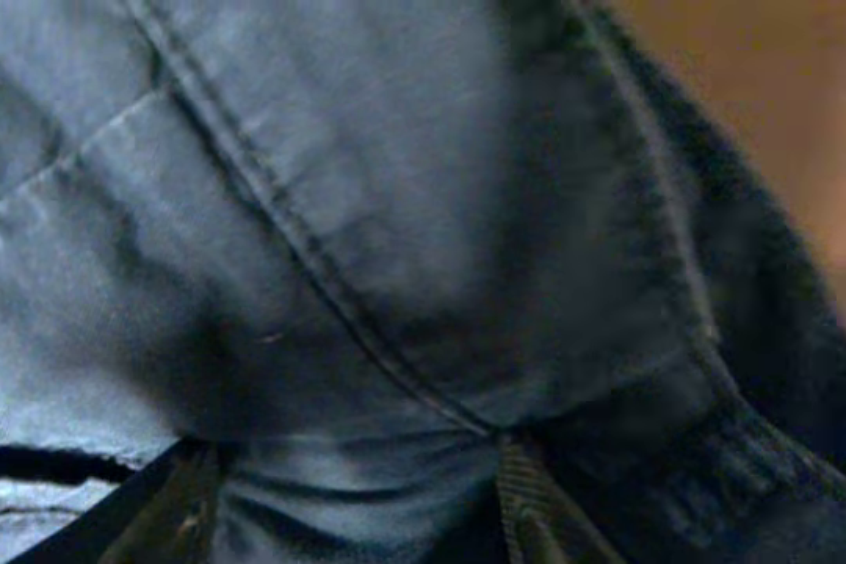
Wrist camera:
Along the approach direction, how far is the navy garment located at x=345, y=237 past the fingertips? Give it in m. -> approx. 0.005 m
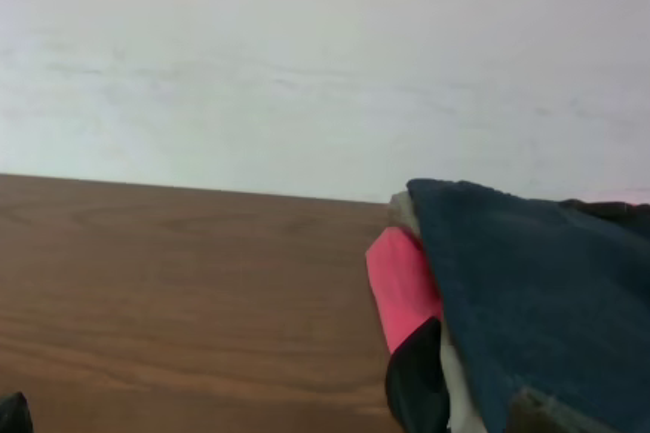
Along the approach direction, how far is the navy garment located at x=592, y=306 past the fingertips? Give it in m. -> approx. 0.239 m
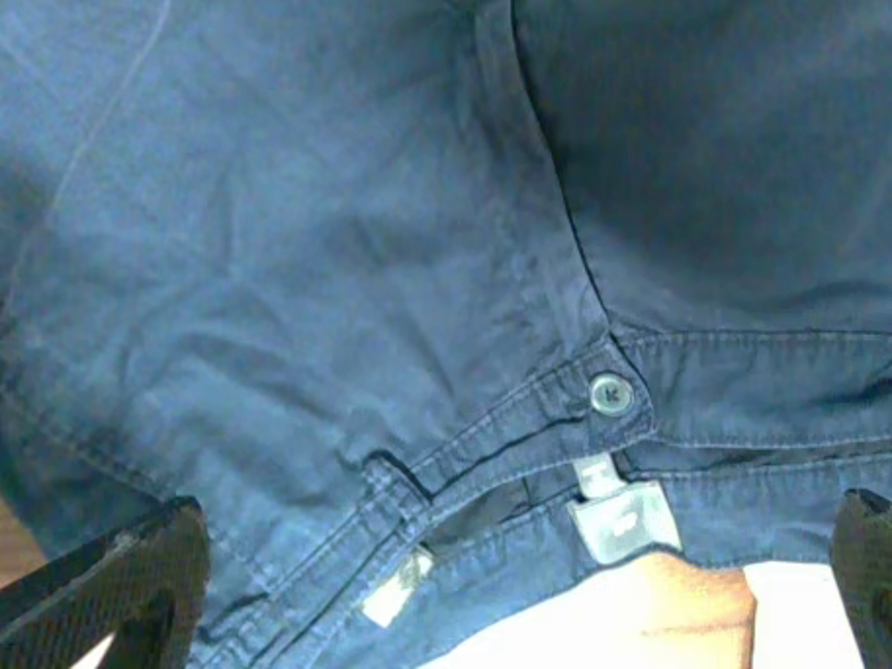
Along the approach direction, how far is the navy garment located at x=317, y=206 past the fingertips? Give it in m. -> approx. 0.166 m
